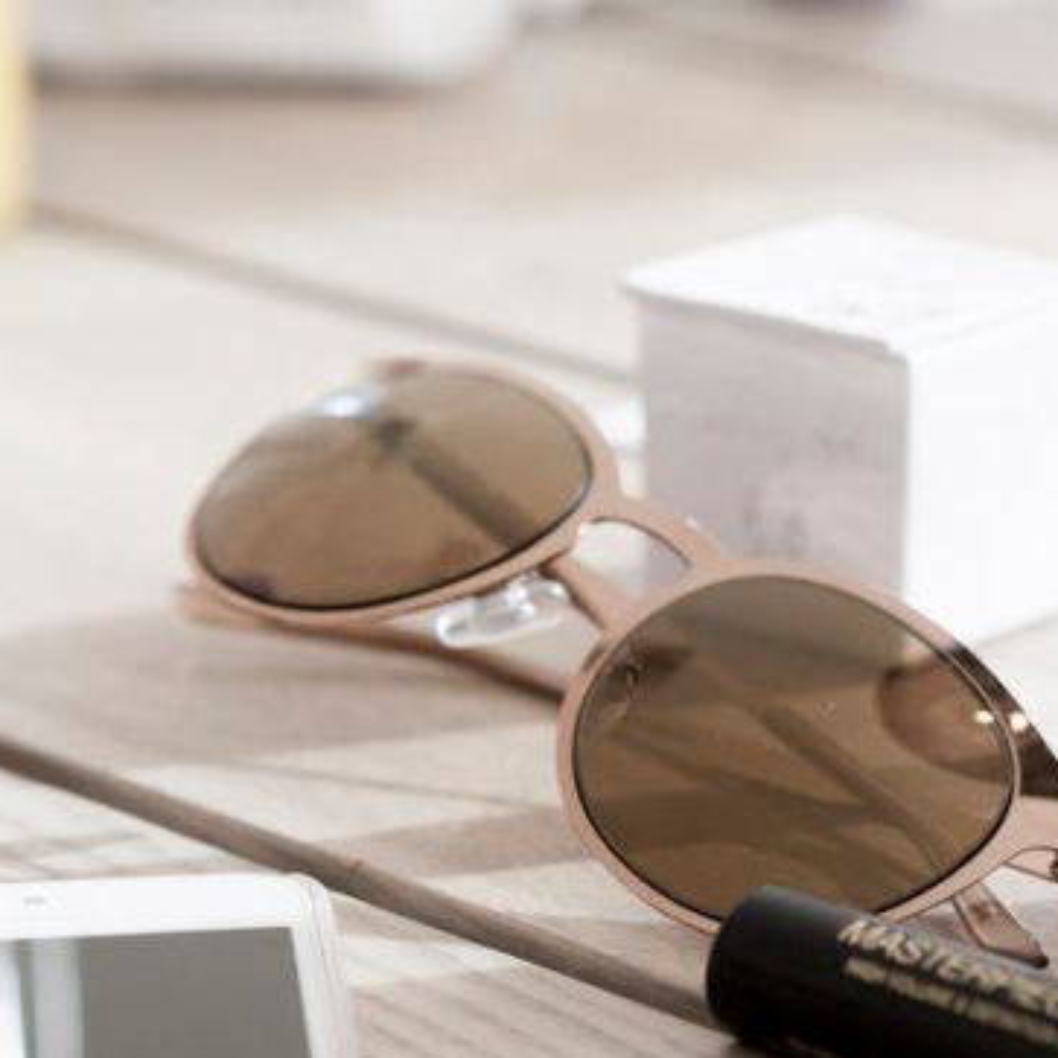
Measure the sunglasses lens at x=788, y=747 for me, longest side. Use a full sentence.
The true length of the sunglasses lens at x=788, y=747, not its pixel size, is 5.1 cm.
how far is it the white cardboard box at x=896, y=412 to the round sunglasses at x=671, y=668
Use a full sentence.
The real-world distance between the white cardboard box at x=896, y=412 and the round sunglasses at x=671, y=668 is approximately 5.7 cm.
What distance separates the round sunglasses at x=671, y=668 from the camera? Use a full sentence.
From where the picture was taken, the round sunglasses at x=671, y=668 are about 60.2 cm away.
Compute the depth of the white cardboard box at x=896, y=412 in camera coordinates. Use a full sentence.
The image puts the white cardboard box at x=896, y=412 at a depth of 64.1 cm.
